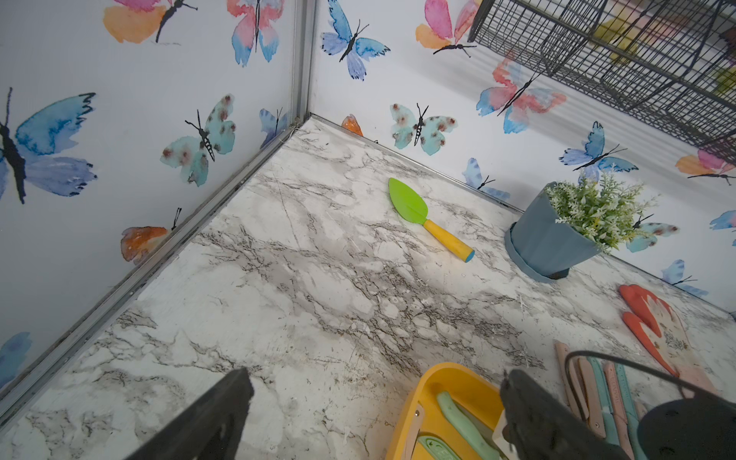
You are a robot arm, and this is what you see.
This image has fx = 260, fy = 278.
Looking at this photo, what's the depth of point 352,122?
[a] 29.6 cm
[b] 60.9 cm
b
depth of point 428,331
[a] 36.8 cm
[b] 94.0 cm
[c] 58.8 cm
a
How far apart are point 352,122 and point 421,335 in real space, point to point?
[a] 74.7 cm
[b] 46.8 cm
b
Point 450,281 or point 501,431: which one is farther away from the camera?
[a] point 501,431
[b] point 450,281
b
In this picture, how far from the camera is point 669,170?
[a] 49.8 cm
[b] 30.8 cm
a
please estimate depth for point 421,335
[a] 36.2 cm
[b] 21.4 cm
a
